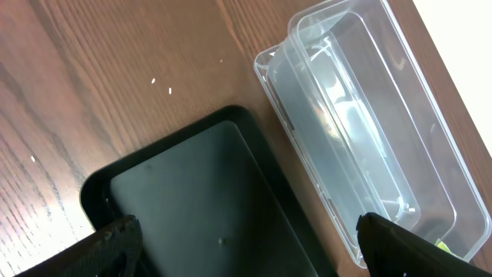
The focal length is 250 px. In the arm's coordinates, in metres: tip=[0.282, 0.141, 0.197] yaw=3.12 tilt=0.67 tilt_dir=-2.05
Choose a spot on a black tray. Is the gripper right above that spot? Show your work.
Black tray: pixel (208, 193)
Where the gripper would land: (188, 190)
Offset right in the image ≈ 0.024 m
Offset up in the image ≈ -0.003 m
Image right, in the arm's axes = (cos(yaw), sin(yaw)) = (cos(3.12), sin(3.12)) = (-1.000, 0.022)
Image up, in the arm's axes = (-sin(yaw), cos(yaw)) = (-0.022, -1.000)
Move = offset right × image right + offset up × image up = 0.024 × (-1.000, 0.022) + (-0.003) × (-0.022, -1.000) = (-0.024, 0.004) m
Target = tip + move = (0.282, 0.141) + (-0.024, 0.004) = (0.258, 0.145) m
Distance to move = √((-0.024)² + 0.004²) = 0.024 m
Lined up (within 0.02 m)? 0.024 ≥ 0.02, so no
